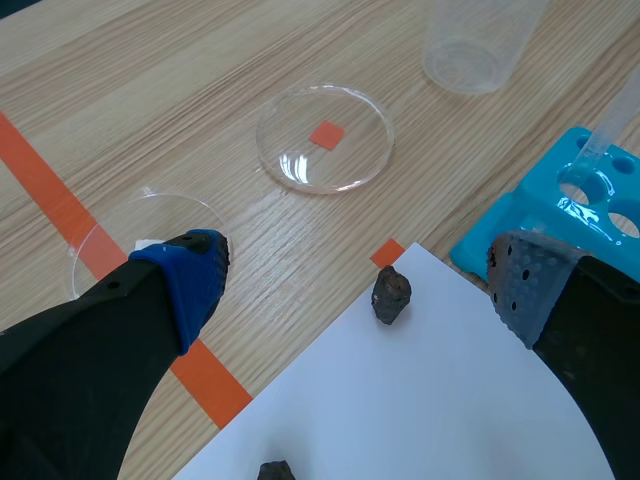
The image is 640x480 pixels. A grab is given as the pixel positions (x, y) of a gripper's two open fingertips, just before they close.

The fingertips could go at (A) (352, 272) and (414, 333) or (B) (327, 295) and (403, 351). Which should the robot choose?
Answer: A

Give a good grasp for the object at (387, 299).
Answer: [[352, 287], [427, 314]]

